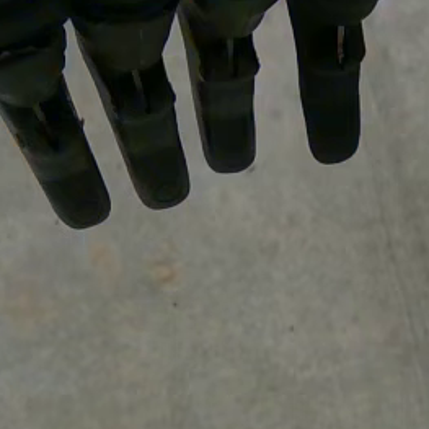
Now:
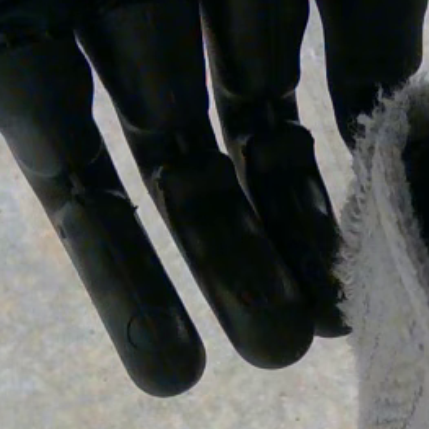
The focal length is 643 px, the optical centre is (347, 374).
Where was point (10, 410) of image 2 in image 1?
[42, 409]
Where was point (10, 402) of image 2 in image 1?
[43, 402]
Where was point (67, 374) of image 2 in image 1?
[100, 383]
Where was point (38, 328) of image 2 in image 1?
[78, 337]
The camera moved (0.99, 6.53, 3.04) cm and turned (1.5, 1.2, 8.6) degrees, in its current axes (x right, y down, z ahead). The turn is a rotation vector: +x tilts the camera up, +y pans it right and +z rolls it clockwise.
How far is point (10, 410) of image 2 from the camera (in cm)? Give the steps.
Same point in image 1: (42, 409)
Lens distortion: small
Without the rotation = (42, 409) rotated by (-1.5, -1.2, -8.6) degrees = (35, 473)
Shift in y = 473 − 410 = 63 px
Pixels from centre = 473 − 374 = 99 px
Depth = (focal length × move down − pixels from centre × move ahead) ÷ shift = (643 × 6.53 − 99 × 3.04) ÷ 63 = (4198.79 − 300.96) ÷ 63 = 3897.83 ÷ 63 = 61.9 cm
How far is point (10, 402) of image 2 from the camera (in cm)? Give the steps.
Same point in image 1: (43, 402)
Lens distortion: small
Without the rotation = (43, 402) rotated by (-1.5, -1.2, -8.6) degrees = (35, 466)
Shift in y = 466 − 402 = 64 px
Pixels from centre = 466 − 374 = 92 px
Depth = (focal length × move down − pixels from centre × move ahead) ÷ shift = (643 × 6.53 − 92 × 3.04) ÷ 64 = (4198.79 − 279.68) ÷ 64 = 3919.11 ÷ 64 = 61.2 cm
